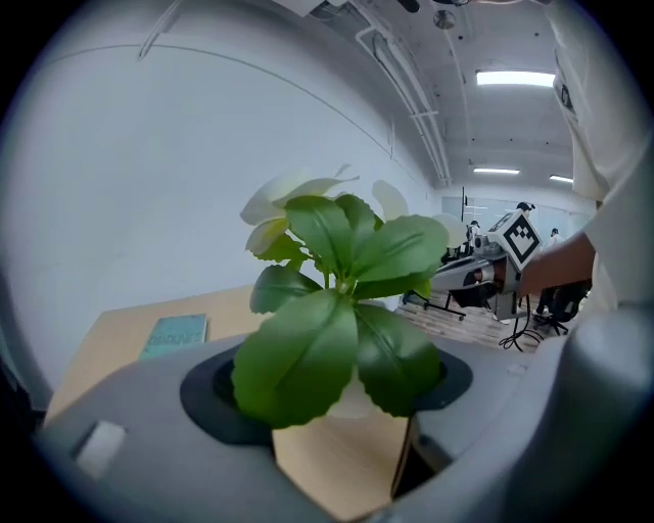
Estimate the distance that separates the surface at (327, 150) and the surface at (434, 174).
Somewhere around 4.68 m.

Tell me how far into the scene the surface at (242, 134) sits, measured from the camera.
The depth is 0.63 m.

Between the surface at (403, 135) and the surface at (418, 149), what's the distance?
I get 1.06 m.

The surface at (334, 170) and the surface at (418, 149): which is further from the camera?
The farther one is the surface at (418, 149).

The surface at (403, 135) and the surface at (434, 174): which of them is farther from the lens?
The surface at (434, 174) sits farther back.

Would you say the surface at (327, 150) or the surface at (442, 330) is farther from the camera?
It's the surface at (442, 330).

